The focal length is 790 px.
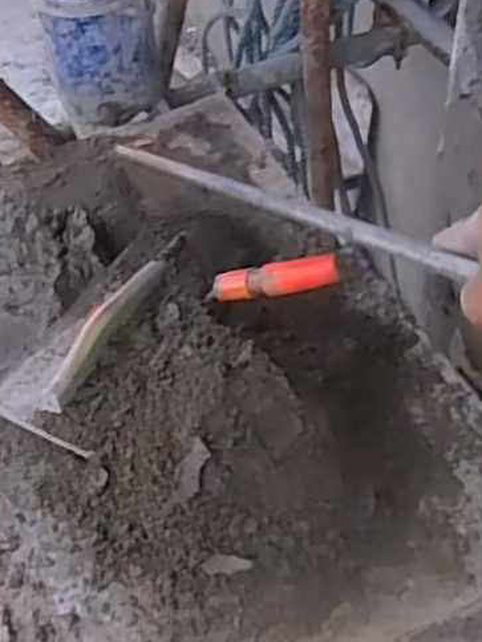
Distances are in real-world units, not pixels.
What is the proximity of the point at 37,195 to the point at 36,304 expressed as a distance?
0.24 meters

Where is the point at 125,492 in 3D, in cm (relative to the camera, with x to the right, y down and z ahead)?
(-11.1, 16.5, 74.9)

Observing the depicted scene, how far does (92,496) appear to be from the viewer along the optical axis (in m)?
0.76

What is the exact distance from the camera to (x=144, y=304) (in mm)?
881

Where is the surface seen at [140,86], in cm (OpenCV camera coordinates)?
(-15.3, -35.3, 120.3)

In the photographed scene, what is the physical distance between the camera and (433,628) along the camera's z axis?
2.206 ft

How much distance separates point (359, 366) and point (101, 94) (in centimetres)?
62.5

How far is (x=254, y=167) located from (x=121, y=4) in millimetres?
283

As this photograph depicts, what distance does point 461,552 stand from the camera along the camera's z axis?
2.333 feet

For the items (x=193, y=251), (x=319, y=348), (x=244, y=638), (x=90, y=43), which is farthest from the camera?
(x=90, y=43)

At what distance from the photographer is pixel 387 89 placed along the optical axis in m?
1.95

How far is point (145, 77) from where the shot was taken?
1.20 meters

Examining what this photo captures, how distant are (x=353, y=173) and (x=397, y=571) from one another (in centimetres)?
146.3

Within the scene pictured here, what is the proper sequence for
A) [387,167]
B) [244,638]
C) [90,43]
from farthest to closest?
[387,167] > [90,43] > [244,638]

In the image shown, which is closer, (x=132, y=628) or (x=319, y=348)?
(x=132, y=628)

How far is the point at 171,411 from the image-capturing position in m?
0.76

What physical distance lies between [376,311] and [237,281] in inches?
6.92

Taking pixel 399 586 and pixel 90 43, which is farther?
pixel 90 43

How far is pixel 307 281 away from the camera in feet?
2.57

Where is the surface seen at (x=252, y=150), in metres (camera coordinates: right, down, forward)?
(0.016, -0.241, 1.130)

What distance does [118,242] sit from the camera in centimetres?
102.0

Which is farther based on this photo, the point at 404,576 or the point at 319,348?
the point at 319,348

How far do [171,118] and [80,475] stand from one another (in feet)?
2.02
